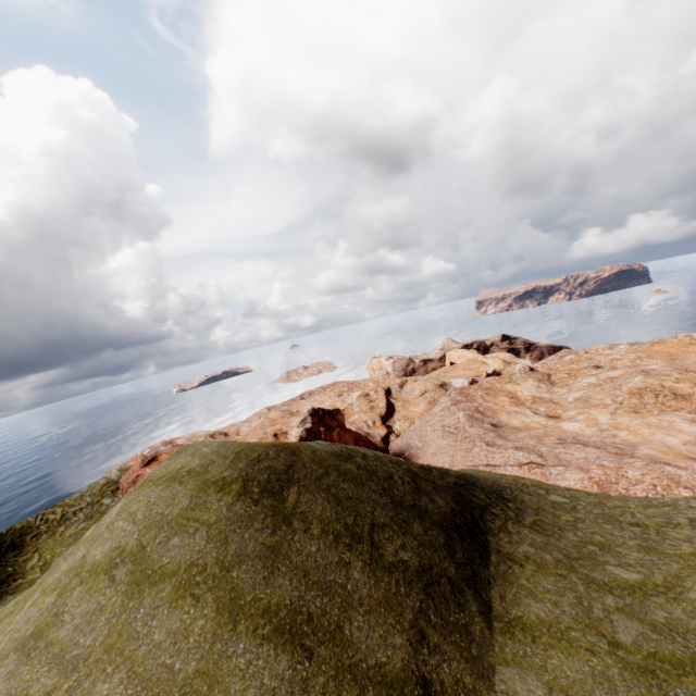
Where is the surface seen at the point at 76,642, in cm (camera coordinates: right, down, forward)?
(-698, 757, 895)

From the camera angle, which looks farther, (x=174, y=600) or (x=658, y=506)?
(x=658, y=506)

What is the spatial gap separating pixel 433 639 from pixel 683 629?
7.18 meters

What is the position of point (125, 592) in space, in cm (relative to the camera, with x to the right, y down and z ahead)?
(-608, 667, 951)

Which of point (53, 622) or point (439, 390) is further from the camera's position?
point (439, 390)

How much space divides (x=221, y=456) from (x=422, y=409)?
40017mm

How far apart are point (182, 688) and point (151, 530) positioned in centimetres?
475

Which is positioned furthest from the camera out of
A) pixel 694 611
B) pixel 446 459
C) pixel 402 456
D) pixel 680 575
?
pixel 402 456

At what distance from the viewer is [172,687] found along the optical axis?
292 inches

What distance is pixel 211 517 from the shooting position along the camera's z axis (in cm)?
1091

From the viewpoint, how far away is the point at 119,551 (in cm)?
1059

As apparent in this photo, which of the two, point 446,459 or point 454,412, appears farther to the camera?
point 454,412

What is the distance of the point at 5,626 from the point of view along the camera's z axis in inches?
446

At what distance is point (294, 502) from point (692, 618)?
39.5 feet

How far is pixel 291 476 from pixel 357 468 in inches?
120

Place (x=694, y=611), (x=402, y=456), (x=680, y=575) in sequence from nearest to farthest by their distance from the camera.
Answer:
(x=694, y=611) < (x=680, y=575) < (x=402, y=456)

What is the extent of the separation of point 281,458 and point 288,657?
657 cm

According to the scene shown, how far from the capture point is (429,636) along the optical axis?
8742 millimetres

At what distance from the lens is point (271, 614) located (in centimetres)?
856

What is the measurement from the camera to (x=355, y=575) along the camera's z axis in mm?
9867

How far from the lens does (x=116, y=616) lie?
358 inches

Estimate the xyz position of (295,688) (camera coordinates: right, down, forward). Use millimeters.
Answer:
(-1099, 7103, 7250)

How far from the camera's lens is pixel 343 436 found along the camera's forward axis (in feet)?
114
